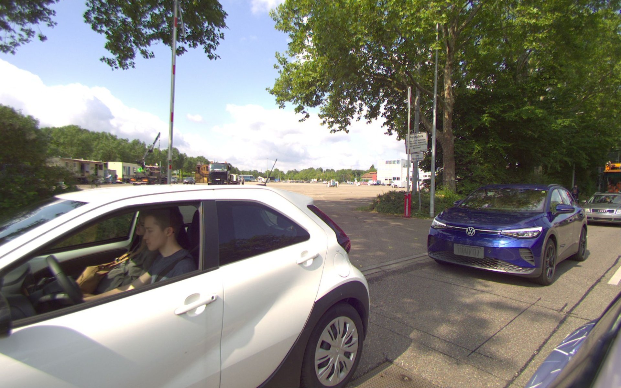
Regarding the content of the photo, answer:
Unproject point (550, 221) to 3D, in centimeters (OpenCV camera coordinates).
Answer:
(380, 47, 501)

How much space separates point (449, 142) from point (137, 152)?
72483mm

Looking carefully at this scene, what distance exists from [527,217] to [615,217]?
1286cm

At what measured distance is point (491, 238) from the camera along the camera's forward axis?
5.02 m

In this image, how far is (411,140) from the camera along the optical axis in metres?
13.4

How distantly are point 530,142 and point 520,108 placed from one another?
432 cm

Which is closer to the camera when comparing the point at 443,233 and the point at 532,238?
the point at 532,238

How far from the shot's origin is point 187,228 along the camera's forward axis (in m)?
3.07

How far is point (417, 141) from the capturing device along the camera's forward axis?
13.4 m

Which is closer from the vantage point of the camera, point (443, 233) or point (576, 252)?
point (443, 233)

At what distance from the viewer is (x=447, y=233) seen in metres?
5.55

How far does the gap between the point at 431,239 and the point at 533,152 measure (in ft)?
69.2

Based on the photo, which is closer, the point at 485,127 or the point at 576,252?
the point at 576,252

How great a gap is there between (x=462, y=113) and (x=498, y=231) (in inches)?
714

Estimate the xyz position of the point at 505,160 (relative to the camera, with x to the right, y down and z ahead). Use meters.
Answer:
(13.19, -1.88, 21.30)

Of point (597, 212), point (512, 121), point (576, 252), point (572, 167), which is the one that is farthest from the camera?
point (572, 167)

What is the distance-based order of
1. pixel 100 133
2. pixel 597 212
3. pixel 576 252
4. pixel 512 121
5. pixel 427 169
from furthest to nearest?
1. pixel 100 133
2. pixel 427 169
3. pixel 512 121
4. pixel 597 212
5. pixel 576 252

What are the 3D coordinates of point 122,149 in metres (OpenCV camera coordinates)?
(-36.34, -7.68, 63.55)

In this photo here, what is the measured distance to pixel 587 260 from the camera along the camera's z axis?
672 centimetres

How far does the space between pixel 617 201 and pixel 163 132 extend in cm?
1853

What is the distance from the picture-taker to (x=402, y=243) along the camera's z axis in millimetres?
8037

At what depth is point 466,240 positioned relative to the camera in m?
5.26

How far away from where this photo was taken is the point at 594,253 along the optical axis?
7486 millimetres
